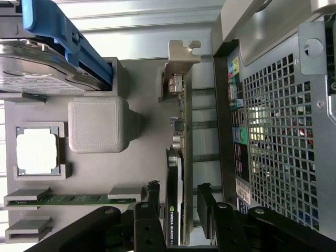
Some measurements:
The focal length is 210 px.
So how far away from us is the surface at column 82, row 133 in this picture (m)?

0.102

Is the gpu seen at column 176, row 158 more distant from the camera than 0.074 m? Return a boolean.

True

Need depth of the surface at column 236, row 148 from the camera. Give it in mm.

226

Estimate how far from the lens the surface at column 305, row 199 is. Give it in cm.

11.6

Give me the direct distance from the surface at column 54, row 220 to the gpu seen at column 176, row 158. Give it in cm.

17.9

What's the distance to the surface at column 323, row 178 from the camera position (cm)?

10.2

